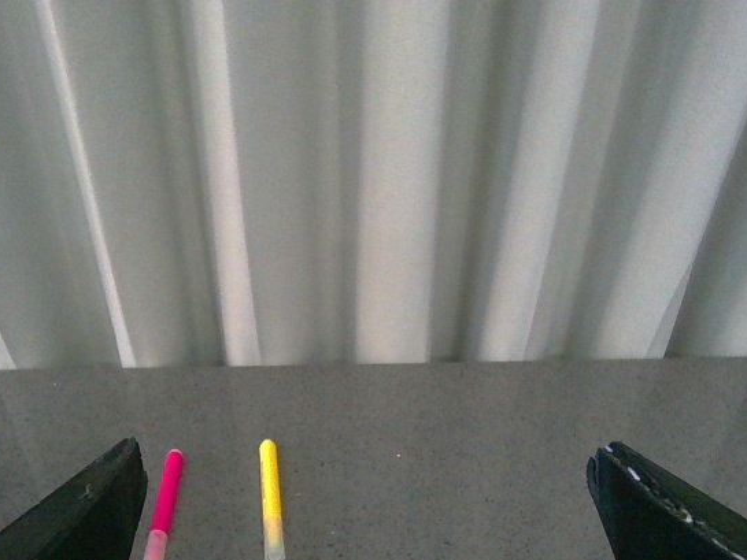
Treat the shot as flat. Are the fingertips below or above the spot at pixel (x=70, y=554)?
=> Above.
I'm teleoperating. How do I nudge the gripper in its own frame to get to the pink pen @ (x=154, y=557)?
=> 0.131 metres to the left, 0.284 metres down, 0.197 metres forward.
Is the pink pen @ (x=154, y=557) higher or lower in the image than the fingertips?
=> Lower.
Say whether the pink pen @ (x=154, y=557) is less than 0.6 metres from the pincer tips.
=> Yes.
